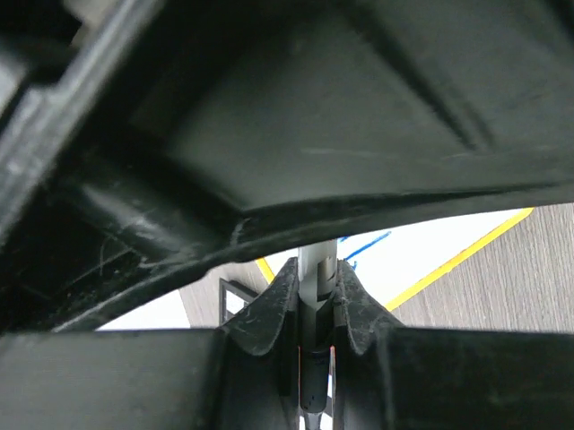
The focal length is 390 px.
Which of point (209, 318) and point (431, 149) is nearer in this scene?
point (431, 149)

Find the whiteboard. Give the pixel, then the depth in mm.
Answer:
(444, 240), 274 mm

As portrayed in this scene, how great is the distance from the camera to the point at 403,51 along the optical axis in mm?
52

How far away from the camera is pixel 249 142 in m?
0.063

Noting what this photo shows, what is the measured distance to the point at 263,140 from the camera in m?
0.062

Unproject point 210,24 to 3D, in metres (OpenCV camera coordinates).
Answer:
(-0.010, -0.024, 0.050)

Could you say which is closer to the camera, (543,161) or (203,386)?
(203,386)

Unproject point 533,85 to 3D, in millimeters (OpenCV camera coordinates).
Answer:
(37, -19, 55)

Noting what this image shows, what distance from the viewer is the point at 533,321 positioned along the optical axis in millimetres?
331

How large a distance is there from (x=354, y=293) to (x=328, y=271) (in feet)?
0.044

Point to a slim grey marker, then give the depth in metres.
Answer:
(317, 262), 0.111 metres

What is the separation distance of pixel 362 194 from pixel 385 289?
206 mm

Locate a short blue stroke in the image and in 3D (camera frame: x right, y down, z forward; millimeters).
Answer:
[365, 246], at (55, 22, 267)

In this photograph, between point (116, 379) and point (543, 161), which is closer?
point (116, 379)

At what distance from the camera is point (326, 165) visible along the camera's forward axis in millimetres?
65

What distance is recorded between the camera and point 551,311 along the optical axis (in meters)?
0.318

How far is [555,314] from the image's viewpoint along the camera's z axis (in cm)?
31.6

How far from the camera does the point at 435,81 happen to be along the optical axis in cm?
5.4

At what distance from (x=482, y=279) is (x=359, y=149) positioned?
0.345 metres

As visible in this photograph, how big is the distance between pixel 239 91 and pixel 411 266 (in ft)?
0.782
